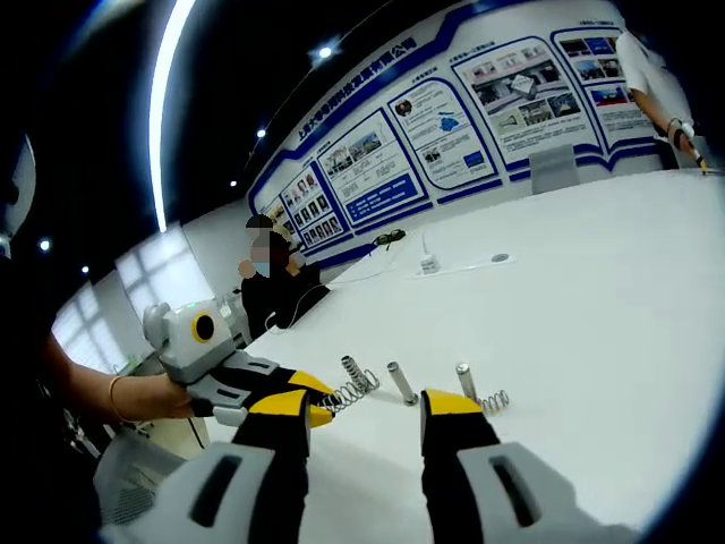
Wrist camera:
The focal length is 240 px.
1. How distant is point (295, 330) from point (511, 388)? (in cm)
57.9
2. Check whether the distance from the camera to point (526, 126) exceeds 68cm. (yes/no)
Yes.
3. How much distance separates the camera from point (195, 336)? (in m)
0.164
